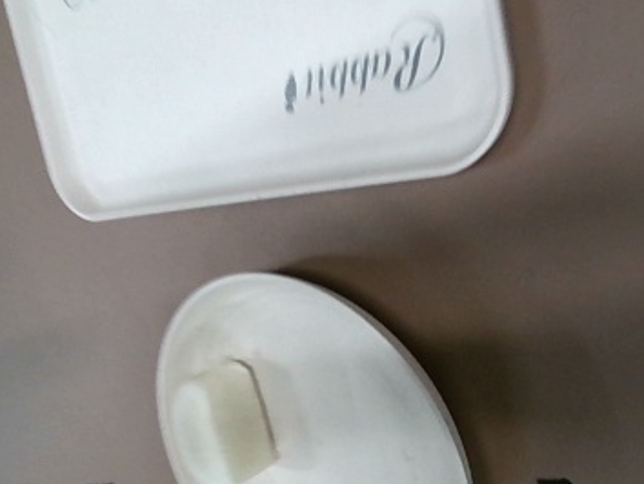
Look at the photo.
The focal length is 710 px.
**Question:** Work out how far the spot at (x=297, y=46) is from the camera's viewpoint.
(A) 18.5 cm (B) 31.5 cm
**Answer:** B

**Question:** I'd like the distance from the camera to the spot at (x=621, y=341).
(A) 25.7 cm (B) 16.7 cm
**Answer:** A

**Question:** For this image, determine the depth of the bun at (x=224, y=421).
(A) 63.3 cm (B) 36.5 cm (C) 21.0 cm
**Answer:** B

**Question:** Find the distance between the spot at (x=162, y=328) and the camera.
(A) 43.8 cm (B) 209.5 cm (C) 457.8 cm (D) 95.8 cm
**Answer:** A

